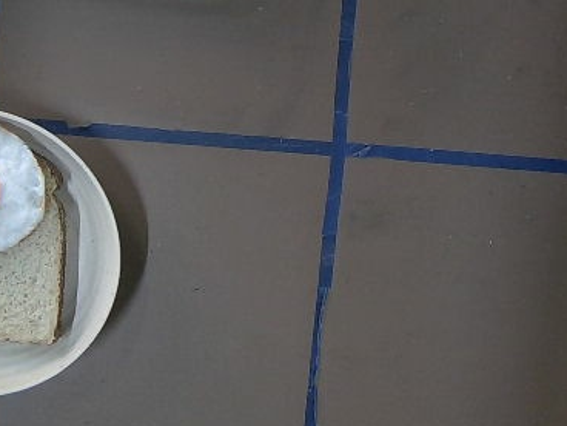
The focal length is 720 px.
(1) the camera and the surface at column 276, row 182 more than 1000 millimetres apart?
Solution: No
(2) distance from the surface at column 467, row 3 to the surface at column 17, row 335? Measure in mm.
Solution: 390 millimetres
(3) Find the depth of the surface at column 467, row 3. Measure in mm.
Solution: 493 millimetres
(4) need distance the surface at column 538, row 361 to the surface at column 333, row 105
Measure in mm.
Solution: 247 millimetres
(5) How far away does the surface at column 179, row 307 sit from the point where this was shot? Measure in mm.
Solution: 528 millimetres
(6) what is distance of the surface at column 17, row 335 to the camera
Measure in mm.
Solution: 508 millimetres
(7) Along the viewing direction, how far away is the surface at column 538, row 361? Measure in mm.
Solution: 540 millimetres
